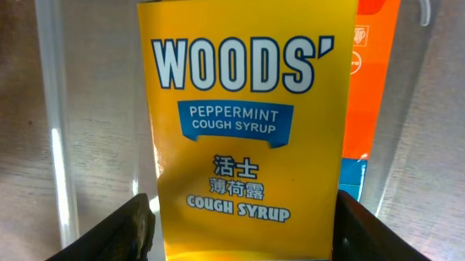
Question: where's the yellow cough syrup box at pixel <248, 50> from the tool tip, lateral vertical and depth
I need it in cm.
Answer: right: 0.5 centimetres, up: 5.6 centimetres, back: 0.3 centimetres

